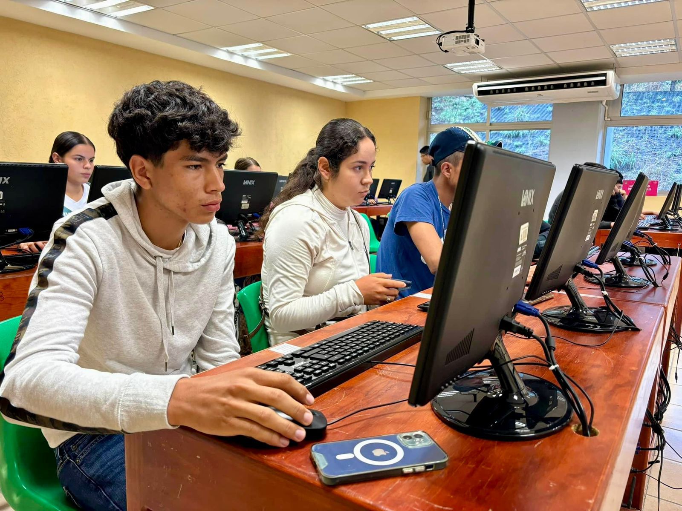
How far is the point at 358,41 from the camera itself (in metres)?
5.82

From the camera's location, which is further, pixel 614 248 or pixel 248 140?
pixel 248 140

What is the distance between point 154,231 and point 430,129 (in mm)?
9172

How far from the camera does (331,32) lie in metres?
5.54

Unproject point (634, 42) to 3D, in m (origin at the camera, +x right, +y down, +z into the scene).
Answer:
(3.31, -2.40, 5.54)

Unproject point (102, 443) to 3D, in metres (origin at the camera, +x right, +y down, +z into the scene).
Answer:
(-0.44, 0.35, 0.91)

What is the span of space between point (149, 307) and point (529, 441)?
0.75 meters

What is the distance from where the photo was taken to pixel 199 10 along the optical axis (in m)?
4.97

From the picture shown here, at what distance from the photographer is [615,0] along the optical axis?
4.40 meters

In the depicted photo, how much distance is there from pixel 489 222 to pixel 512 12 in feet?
16.2

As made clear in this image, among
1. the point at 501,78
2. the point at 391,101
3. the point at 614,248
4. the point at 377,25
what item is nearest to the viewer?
the point at 614,248

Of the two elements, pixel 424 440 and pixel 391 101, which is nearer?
pixel 424 440

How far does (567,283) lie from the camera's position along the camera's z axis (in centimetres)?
131

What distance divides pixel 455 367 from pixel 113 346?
69cm

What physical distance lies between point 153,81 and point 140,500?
818mm

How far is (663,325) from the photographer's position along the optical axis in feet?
4.66

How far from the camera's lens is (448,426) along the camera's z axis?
69 centimetres

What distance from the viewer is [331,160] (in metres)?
1.71

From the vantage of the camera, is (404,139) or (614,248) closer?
(614,248)

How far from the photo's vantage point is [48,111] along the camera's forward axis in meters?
5.55

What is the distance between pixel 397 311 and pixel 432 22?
465 cm

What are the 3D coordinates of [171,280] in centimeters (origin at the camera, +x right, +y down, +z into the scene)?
(-36, 5, 105)

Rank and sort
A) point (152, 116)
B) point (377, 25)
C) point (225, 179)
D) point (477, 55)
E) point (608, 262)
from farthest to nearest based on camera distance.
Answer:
point (477, 55)
point (377, 25)
point (225, 179)
point (608, 262)
point (152, 116)
